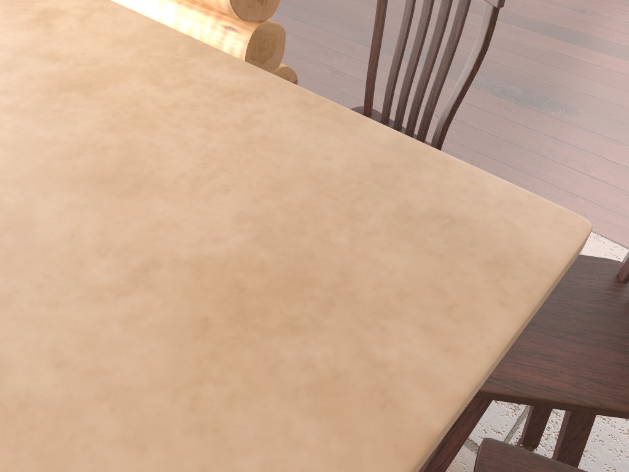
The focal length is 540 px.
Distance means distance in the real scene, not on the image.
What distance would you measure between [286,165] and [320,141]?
8cm

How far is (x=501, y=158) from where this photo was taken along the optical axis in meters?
2.89

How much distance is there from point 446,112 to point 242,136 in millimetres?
711

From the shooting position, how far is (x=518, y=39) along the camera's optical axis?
386 centimetres

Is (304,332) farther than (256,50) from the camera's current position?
No

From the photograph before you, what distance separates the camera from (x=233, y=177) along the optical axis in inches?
32.7

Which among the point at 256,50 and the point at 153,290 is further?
the point at 256,50

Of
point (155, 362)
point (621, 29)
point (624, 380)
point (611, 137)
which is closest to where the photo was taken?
point (155, 362)

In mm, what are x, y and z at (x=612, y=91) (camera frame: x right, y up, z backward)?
(1833, 891, -3355)

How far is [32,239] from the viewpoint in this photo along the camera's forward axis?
2.43 ft

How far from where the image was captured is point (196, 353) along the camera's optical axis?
2.00ft

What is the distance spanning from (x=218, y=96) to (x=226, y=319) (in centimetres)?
50

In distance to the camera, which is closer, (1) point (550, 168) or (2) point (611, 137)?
(1) point (550, 168)

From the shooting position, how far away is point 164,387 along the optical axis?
582 mm

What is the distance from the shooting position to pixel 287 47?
3817 millimetres

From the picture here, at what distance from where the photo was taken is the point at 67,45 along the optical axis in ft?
3.75

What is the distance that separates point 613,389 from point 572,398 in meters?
0.08

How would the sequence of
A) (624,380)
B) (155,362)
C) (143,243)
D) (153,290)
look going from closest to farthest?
(155,362), (153,290), (143,243), (624,380)

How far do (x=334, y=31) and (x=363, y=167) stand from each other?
11.3 feet

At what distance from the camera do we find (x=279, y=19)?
13.6ft

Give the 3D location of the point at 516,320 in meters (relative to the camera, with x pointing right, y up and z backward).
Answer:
(0.24, -0.10, -0.64)

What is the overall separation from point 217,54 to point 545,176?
217 centimetres

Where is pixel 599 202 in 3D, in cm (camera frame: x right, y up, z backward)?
(138, 16, -264)
